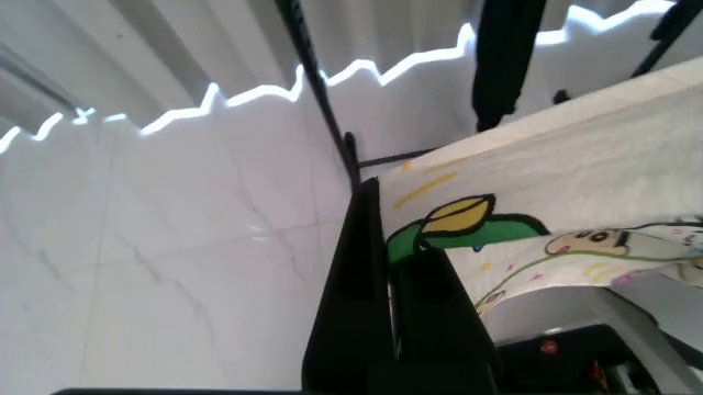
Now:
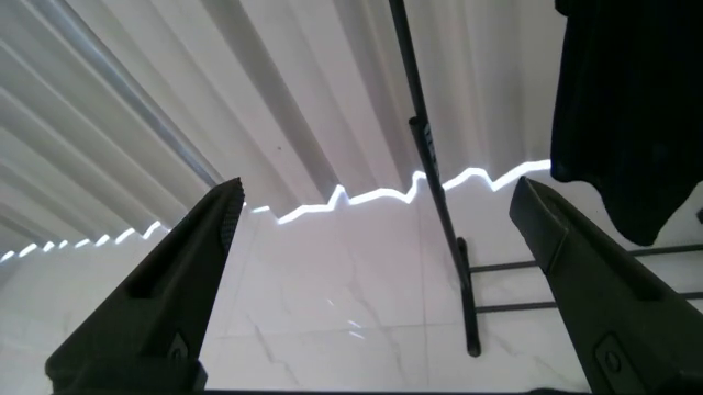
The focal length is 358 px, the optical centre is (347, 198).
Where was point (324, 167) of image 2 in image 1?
[188, 60]
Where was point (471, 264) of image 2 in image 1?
[360, 159]
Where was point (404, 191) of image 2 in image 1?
[288, 87]
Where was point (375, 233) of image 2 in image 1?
[259, 135]
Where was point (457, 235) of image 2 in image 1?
[343, 130]
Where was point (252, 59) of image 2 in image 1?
out of view
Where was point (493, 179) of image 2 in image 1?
[381, 72]
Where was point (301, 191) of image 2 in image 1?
[163, 92]
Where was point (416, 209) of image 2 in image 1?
[303, 106]
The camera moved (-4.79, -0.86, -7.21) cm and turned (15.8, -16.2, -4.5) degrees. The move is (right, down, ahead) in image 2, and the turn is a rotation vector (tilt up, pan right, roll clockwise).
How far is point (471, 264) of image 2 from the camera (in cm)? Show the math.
Same point in image 1: (360, 159)
Lens distortion: small
Without the rotation = (360, 159) rotated by (-15.8, 16.2, 4.5) degrees = (466, 265)
Disparity in x = 466 - 471 = -5 px, too small to triangulate
Depth ≈ 123.1 cm
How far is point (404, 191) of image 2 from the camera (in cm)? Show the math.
Same point in image 1: (288, 87)
Lens distortion: small
Without the rotation = (288, 87) rotated by (-15.8, 16.2, 4.5) degrees = (396, 190)
Disparity in x = 396 - 404 = -8 px, too small to triangulate
Depth ≈ 146.3 cm
